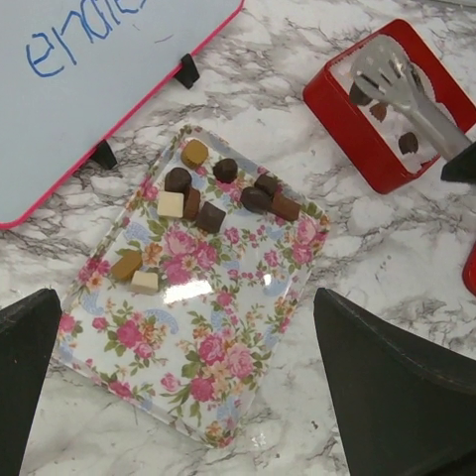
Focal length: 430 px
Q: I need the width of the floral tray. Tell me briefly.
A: 21.4cm wide.
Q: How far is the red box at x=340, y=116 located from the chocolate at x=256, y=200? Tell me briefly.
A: approx 17.0cm
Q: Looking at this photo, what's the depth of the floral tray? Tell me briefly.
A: 43.5cm, roughly.
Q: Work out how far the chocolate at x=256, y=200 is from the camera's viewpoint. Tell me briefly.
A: The depth is 48.6cm.
